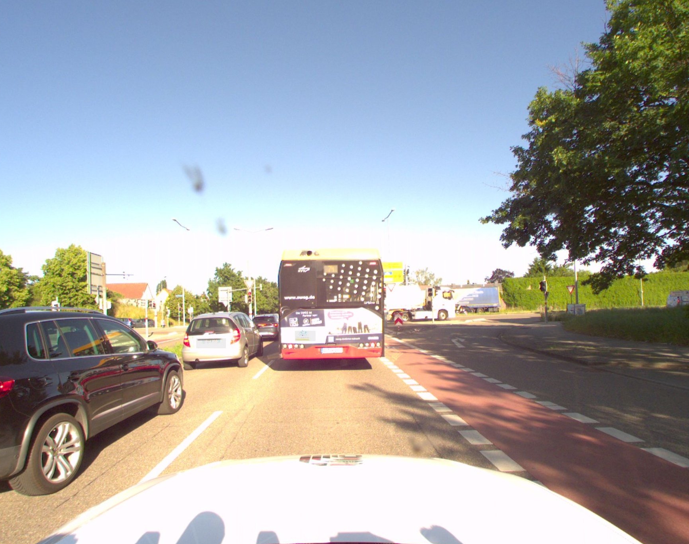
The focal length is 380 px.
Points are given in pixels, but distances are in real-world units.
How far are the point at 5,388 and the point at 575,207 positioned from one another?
56.5 ft

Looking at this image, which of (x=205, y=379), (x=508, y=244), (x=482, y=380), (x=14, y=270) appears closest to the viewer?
(x=482, y=380)

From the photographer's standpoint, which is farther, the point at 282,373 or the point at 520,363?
the point at 520,363

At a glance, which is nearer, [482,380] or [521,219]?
[482,380]

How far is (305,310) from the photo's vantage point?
9111mm

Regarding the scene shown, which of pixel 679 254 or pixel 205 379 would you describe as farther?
pixel 679 254

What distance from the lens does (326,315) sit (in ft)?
29.8

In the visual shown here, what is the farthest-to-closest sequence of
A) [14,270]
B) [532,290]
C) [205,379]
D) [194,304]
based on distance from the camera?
[194,304]
[532,290]
[14,270]
[205,379]

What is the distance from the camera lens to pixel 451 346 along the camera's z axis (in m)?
15.4

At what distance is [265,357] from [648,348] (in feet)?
38.2

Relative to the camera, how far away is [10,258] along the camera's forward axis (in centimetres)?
5727

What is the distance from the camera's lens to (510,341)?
1611 cm

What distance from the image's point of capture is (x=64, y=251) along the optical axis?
55.3 m

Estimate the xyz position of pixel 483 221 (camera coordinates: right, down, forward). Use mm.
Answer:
(5164, -1822, 14967)

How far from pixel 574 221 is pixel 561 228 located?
1.64 ft

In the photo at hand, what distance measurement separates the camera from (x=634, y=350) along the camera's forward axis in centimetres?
1123

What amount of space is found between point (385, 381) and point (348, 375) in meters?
1.03

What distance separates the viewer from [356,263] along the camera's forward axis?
365 inches

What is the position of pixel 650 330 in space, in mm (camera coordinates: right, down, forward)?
(10625, 2049, 13839)

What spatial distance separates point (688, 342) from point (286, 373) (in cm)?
1243

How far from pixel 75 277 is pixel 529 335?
2364 inches

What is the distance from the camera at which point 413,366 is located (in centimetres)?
1004

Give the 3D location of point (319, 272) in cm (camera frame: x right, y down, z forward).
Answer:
(-61, 2, 917)
